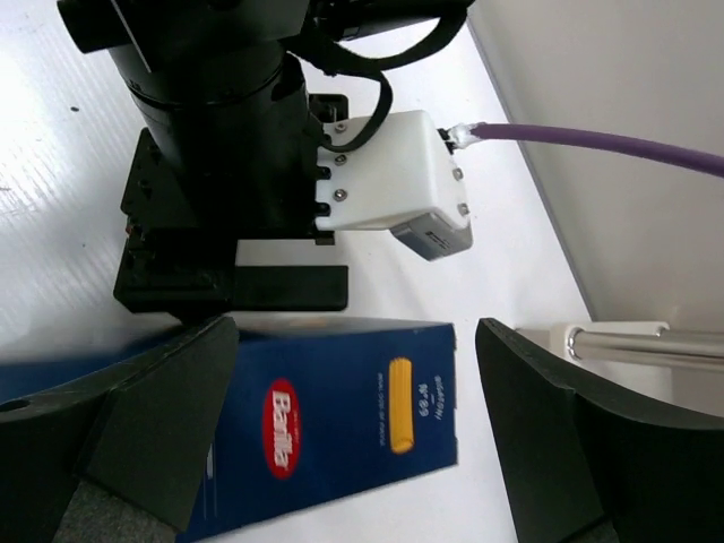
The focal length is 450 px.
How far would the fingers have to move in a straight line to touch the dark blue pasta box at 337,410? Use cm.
Something like 6 centimeters.
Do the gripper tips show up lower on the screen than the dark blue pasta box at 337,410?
No.
